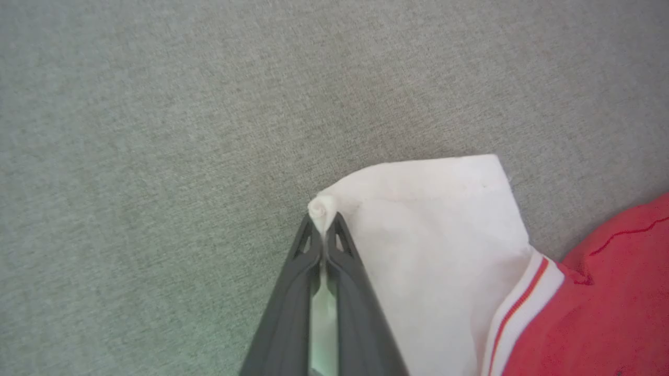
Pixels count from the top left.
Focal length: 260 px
(1) Now find how far point (69, 333) is from point (156, 28). Give it in mm. Leave out the unit.
Solution: 153
(2) How far from the camera would you say point (290, 169) is? Give it in mm. Leave out the unit.
Solution: 128
(3) Quick one: depth of point (194, 48)? Give it in mm. Leave out the unit.
Solution: 136
